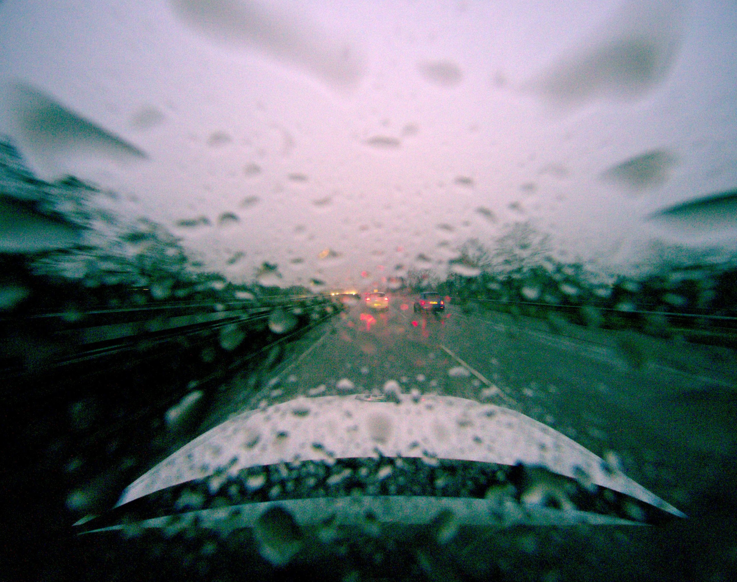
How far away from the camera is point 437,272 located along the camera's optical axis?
17118 mm

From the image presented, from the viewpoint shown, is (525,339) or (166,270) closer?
(525,339)

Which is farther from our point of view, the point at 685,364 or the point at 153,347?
the point at 685,364

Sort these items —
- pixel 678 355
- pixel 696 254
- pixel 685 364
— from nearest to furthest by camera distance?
pixel 685 364 < pixel 678 355 < pixel 696 254

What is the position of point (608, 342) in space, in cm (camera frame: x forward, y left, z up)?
(811, -691, -155)

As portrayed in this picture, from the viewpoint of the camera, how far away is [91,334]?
3.77 meters

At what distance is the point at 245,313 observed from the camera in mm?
8918

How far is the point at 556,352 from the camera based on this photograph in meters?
6.65

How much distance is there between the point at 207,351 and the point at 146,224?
2479 centimetres

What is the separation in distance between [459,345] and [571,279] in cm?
3716

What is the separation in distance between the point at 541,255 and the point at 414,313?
1560cm

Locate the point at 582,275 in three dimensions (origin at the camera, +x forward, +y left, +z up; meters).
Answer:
(35.80, -27.10, 1.79)

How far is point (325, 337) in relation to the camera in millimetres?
9439

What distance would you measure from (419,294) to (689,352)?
455 inches

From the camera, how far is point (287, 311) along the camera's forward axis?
37.6ft

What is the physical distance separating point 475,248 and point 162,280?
112ft

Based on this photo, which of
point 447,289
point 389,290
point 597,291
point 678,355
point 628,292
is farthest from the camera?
point 597,291

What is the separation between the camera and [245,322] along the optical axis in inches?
328

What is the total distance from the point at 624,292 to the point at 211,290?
49483 millimetres

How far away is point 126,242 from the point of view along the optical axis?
77.9 ft

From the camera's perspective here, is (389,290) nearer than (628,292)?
Yes

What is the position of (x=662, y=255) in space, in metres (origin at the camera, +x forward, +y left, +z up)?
(26.24, -27.53, 3.21)

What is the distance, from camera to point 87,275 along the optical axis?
19.5 m
